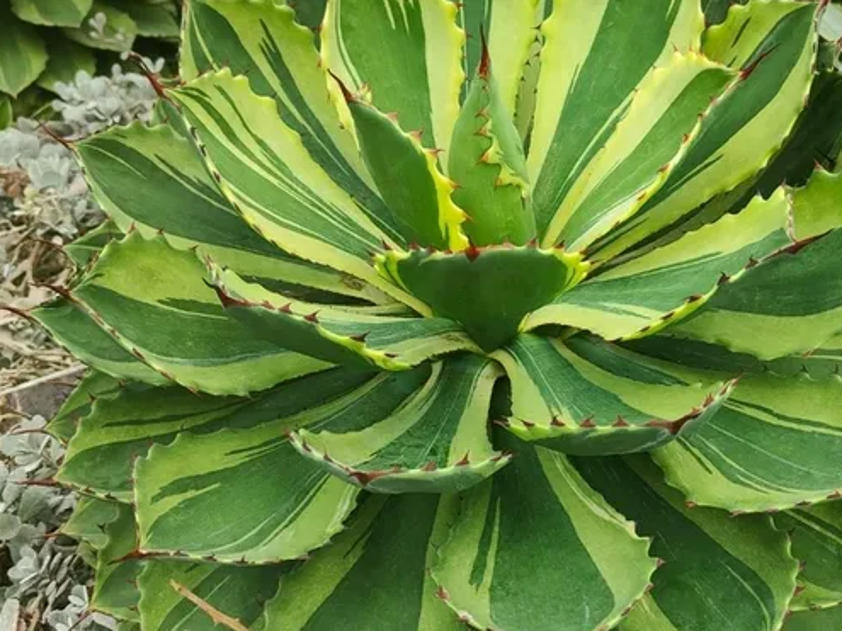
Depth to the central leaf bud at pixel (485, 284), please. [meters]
About 0.853 meters from the camera.
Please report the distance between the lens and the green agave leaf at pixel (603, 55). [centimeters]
Approximately 97.9 centimeters.
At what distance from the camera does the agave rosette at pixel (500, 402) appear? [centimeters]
Depth: 93.8 centimeters.
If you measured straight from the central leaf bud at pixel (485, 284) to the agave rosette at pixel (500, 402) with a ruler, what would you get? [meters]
It's about 0.107 meters.
